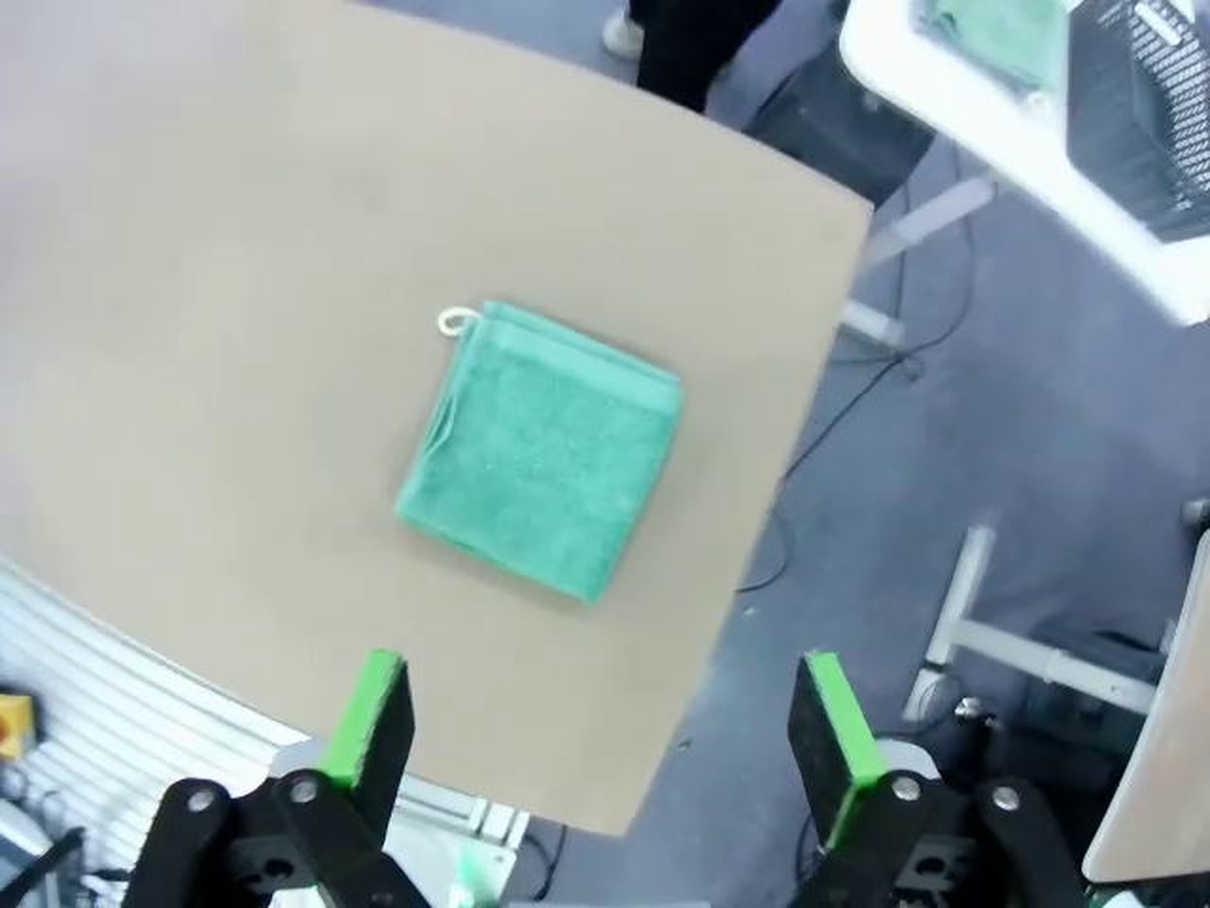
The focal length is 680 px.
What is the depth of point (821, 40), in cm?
148.2
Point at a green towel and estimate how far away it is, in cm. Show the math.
Location: (535, 471)
Edges: (493, 561), (588, 338)
Size in pixels = sqrt((588 - 493)^2 + (561 - 338)^2) = 242 px
Physical size ≈ 17.8 cm
Depth = focal length * physical size / size in pixels = 680 * 17.8 / 242 = 50.0 cm
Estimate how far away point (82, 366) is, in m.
0.469
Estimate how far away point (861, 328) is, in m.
1.471
